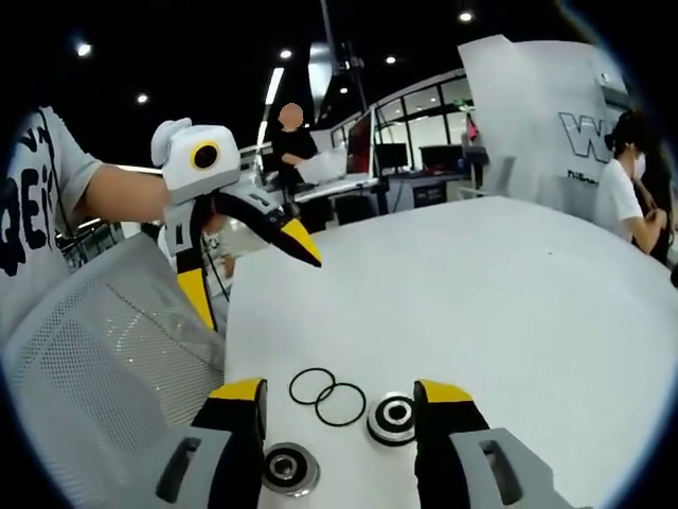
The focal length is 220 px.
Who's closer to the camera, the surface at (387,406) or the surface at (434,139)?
the surface at (387,406)

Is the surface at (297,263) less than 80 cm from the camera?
yes

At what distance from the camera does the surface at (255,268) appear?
about 44.0 cm

